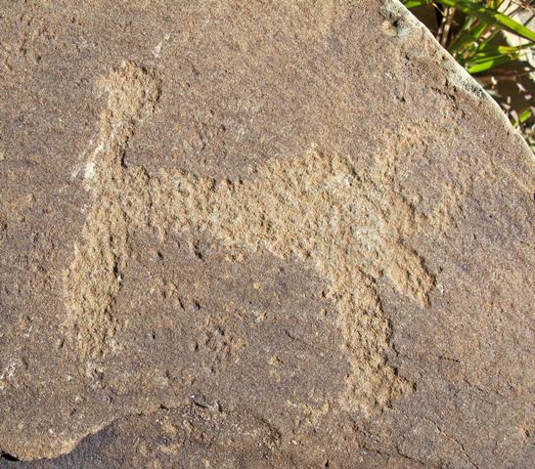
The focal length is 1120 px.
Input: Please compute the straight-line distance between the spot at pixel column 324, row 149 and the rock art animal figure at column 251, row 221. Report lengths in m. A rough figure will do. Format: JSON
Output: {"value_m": 0.05}
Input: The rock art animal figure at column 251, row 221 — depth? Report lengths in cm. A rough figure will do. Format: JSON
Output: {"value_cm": 54}
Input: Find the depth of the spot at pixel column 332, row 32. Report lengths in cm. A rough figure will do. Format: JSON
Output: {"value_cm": 55}
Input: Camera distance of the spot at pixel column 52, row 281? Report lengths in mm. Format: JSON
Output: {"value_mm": 529}
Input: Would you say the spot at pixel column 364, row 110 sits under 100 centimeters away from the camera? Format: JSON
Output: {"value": true}
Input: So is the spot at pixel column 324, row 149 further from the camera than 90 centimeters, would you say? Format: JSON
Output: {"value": false}
